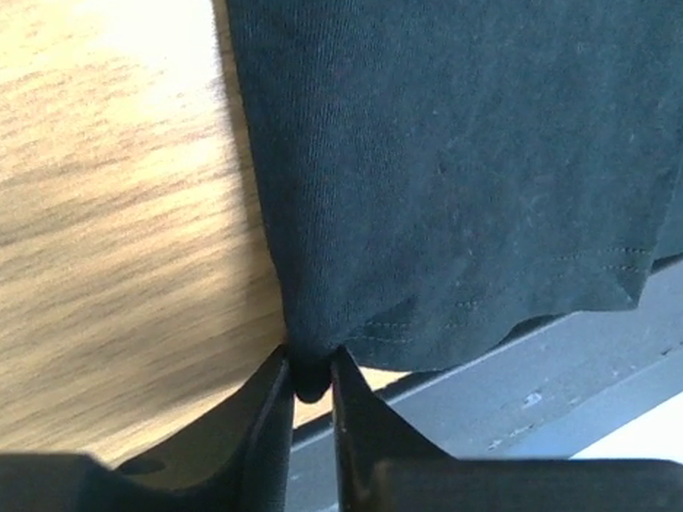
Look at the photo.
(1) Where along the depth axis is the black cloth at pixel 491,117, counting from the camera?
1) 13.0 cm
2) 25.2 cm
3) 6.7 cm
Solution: 1
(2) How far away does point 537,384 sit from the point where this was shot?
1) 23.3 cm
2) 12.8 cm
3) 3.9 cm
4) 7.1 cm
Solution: 1
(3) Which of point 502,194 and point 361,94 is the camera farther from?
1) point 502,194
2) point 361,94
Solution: 1
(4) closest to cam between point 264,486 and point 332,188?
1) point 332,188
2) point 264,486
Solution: 2
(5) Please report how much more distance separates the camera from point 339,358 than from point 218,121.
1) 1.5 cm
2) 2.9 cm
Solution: 2
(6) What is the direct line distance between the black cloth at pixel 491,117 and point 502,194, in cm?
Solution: 2.2 cm
